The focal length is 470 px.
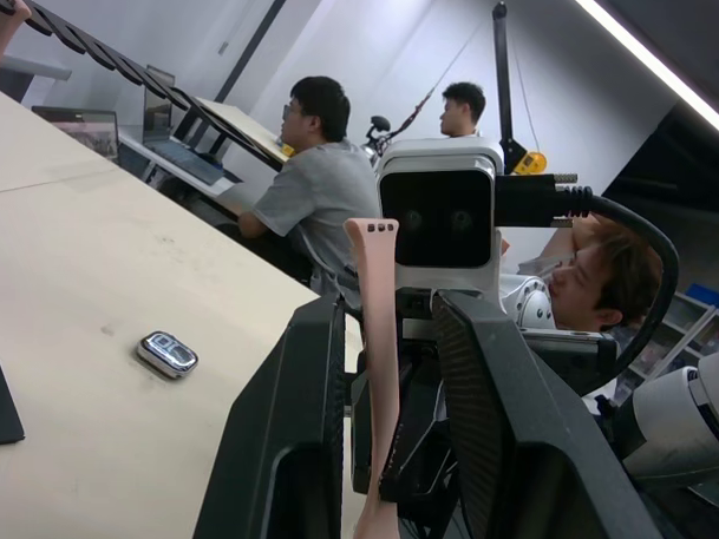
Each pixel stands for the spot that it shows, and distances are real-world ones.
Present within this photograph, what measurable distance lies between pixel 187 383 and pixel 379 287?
0.782 ft

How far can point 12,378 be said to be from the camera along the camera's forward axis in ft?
0.74

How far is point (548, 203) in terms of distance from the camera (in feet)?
0.52

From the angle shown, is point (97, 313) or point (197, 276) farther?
point (197, 276)

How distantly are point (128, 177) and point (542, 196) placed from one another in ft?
1.73

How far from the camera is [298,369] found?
0.227 ft

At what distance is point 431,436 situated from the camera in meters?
0.12

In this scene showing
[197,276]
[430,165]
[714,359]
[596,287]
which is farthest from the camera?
[596,287]

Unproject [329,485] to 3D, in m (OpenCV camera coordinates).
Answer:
(-0.004, 0.029, 0.061)

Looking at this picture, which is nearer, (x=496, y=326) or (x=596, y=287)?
(x=496, y=326)

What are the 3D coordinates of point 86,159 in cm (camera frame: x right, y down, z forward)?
(-30.8, -12.4, 51.7)

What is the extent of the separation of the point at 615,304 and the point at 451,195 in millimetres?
782

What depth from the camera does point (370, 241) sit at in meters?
0.10

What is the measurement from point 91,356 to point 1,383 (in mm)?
54

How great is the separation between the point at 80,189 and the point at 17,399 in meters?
0.29

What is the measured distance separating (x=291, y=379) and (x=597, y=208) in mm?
127

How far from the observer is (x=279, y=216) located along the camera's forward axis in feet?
4.18

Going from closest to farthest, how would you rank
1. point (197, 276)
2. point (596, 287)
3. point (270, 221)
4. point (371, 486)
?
point (371, 486) < point (197, 276) < point (596, 287) < point (270, 221)

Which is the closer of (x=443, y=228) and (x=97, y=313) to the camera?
(x=443, y=228)

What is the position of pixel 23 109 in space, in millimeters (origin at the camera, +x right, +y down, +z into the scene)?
(-391, -186, 529)

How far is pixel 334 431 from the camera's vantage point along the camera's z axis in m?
0.06

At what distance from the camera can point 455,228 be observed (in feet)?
0.54

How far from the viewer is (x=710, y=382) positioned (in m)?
0.26
